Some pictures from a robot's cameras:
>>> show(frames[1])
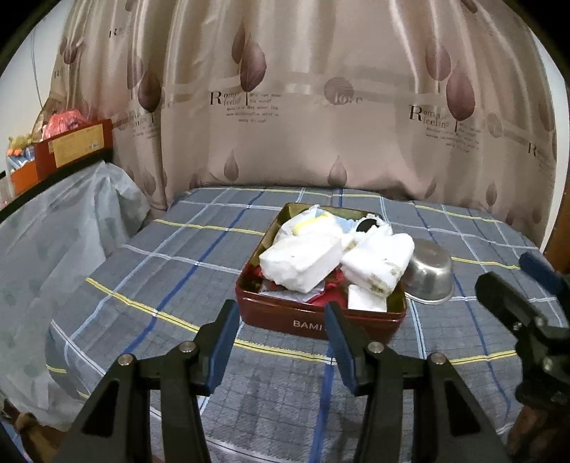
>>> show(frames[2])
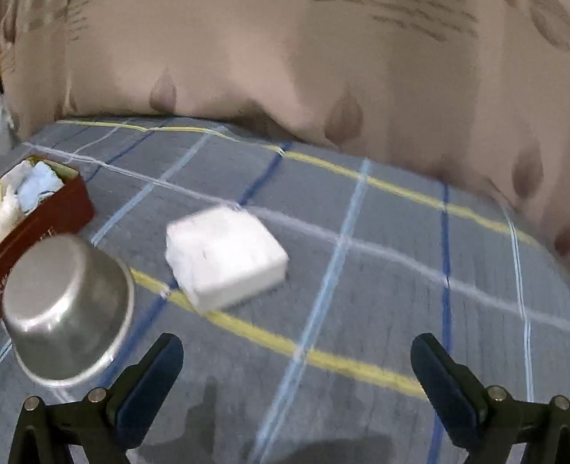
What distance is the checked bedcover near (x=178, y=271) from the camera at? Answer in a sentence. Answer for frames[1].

Relative to the camera, the checked bedcover near (x=178, y=271) sits at a depth of 30.4 cm.

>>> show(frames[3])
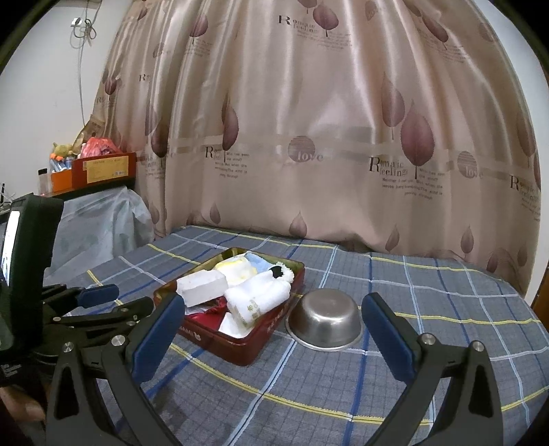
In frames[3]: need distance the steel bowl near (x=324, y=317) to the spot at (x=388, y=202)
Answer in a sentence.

The estimated distance from the spot at (x=388, y=202) to the steel bowl near (x=324, y=317) is 37.8 cm.

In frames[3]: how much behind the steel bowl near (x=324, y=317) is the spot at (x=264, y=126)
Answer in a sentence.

Seen from the camera, the spot at (x=264, y=126) lies further off than the steel bowl near (x=324, y=317) by about 27.6 cm.

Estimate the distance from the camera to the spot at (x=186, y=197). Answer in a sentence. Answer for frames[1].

The camera depth at the spot at (x=186, y=197) is 56.8 cm.

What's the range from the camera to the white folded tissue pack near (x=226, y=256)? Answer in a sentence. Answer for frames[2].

From the lens, the white folded tissue pack near (x=226, y=256) is about 18.0 cm away.

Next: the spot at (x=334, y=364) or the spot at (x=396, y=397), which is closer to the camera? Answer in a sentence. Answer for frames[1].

Between the spot at (x=334, y=364) and the spot at (x=396, y=397), the lens is nearest to the spot at (x=396, y=397).

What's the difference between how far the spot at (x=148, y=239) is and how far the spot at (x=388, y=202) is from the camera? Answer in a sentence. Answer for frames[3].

Relative to the spot at (x=388, y=202), the spot at (x=148, y=239) is further back by 44.3 cm.

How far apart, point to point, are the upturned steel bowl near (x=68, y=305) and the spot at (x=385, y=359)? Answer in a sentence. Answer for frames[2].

Going straight from the upturned steel bowl near (x=68, y=305) to the spot at (x=385, y=359) covers 20.7 cm.

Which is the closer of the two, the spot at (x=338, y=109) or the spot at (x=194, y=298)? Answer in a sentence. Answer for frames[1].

Between the spot at (x=338, y=109) and the spot at (x=194, y=298), the one more in the foreground is the spot at (x=194, y=298).

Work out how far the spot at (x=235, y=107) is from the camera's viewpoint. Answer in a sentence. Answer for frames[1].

The spot at (x=235, y=107) appears at a camera distance of 47.5 cm.

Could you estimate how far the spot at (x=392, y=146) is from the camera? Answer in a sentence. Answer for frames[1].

From where the picture was taken, the spot at (x=392, y=146) is about 46.8 cm away.

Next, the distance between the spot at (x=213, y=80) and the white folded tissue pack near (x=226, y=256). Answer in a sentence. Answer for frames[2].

The actual distance between the spot at (x=213, y=80) and the white folded tissue pack near (x=226, y=256) is close to 28.2 cm.

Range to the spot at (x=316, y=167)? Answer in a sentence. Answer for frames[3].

The spot at (x=316, y=167) has a depth from the camera of 56.2 cm.

